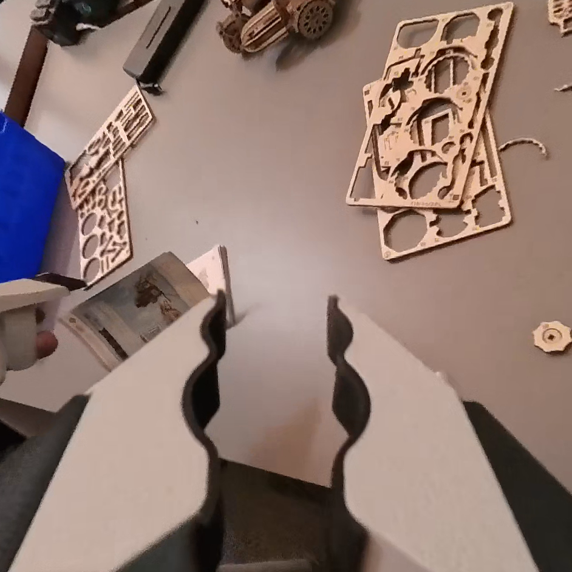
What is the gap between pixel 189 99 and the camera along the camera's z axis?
2.005ft

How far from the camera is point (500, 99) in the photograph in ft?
1.232

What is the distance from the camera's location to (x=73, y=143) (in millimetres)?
753

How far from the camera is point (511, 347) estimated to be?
30.8 cm

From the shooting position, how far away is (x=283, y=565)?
1.024 meters

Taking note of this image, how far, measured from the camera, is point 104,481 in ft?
0.236

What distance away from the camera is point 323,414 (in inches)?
14.33

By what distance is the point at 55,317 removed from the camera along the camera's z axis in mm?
625
